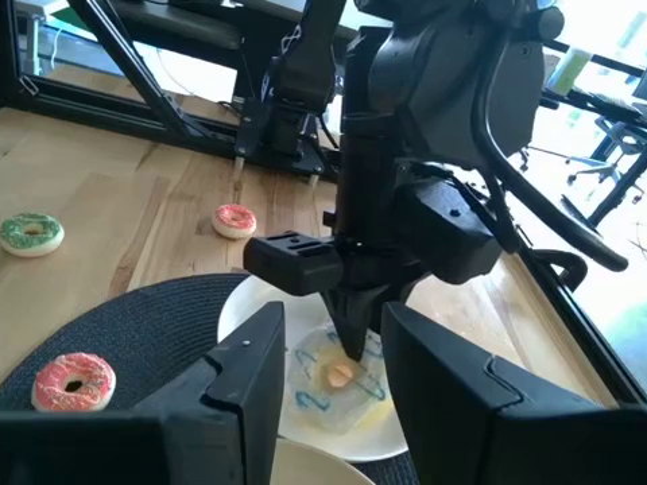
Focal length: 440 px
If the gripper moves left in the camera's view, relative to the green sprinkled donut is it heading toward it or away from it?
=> Toward it
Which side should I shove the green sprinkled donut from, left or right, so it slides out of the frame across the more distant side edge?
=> Left
